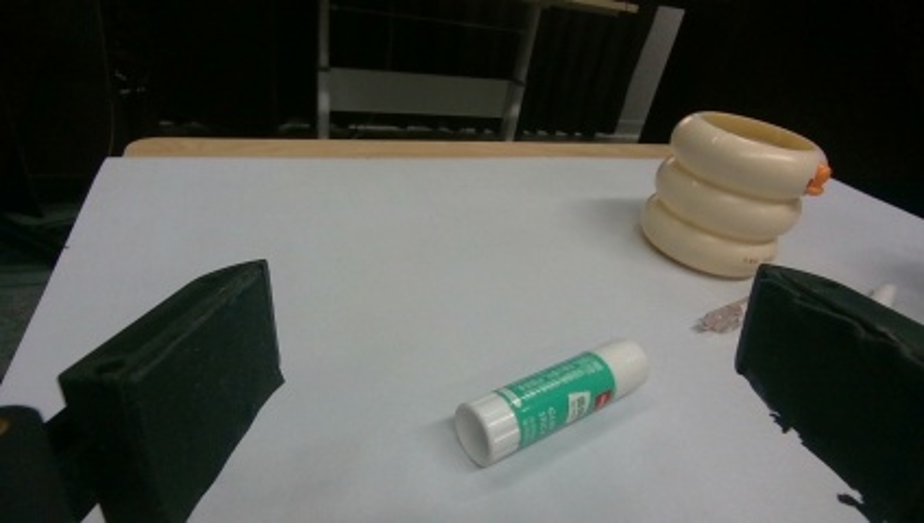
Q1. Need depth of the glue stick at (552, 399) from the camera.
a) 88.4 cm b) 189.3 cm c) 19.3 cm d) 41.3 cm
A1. c)

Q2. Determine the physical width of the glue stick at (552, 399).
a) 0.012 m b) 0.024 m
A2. b)

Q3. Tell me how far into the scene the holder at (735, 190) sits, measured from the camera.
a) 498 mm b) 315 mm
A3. b)

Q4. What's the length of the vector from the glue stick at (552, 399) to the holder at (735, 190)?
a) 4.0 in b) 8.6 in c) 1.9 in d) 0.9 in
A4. b)

